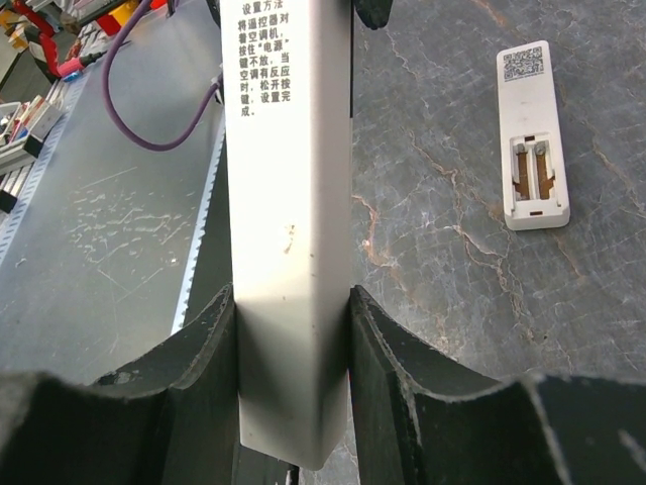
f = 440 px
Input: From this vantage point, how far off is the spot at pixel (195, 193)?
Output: about 44.6 cm
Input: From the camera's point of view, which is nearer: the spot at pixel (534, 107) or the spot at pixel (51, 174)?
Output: the spot at pixel (534, 107)
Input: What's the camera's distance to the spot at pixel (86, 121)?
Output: about 65.3 cm
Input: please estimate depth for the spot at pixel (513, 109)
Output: about 30.8 cm
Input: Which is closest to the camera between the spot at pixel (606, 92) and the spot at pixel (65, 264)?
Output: the spot at pixel (606, 92)
